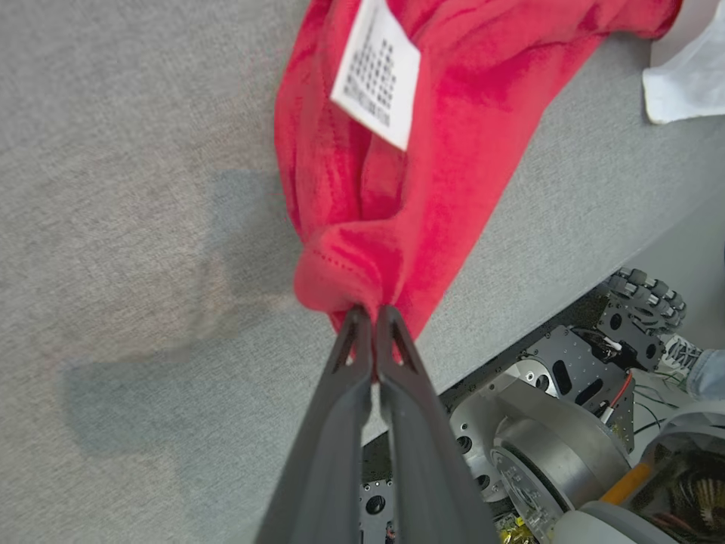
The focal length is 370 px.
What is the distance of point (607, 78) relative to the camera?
0.656ft

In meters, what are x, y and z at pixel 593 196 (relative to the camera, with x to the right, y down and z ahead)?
(0.139, -0.045, 0.216)

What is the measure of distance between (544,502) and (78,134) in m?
0.48

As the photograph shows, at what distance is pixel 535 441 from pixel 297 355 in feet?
1.10

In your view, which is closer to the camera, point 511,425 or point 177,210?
point 177,210

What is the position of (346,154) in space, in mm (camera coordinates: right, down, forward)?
(-5, -38, 122)

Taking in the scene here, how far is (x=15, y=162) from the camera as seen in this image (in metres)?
0.13

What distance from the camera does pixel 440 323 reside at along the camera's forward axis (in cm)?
20.1

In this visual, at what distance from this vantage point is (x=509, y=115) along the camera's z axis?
16.0 centimetres

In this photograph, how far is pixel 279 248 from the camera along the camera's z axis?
0.527 ft

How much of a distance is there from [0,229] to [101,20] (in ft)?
0.27

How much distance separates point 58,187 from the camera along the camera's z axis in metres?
0.13

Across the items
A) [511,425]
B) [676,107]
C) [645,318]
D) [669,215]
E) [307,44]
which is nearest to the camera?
[307,44]

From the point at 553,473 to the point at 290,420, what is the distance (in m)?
0.32

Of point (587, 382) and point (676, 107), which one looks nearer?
point (676, 107)

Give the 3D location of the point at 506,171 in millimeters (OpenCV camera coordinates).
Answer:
(65, -45, 164)

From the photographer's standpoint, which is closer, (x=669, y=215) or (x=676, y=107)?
(x=676, y=107)

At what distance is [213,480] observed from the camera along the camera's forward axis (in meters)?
0.18

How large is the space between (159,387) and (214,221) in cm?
7.3

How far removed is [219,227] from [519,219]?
0.496 feet

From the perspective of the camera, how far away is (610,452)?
1.190ft

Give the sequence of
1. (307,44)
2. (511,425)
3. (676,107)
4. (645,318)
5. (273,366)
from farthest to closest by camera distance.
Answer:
1. (645,318)
2. (511,425)
3. (676,107)
4. (273,366)
5. (307,44)

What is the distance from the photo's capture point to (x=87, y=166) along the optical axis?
0.14m
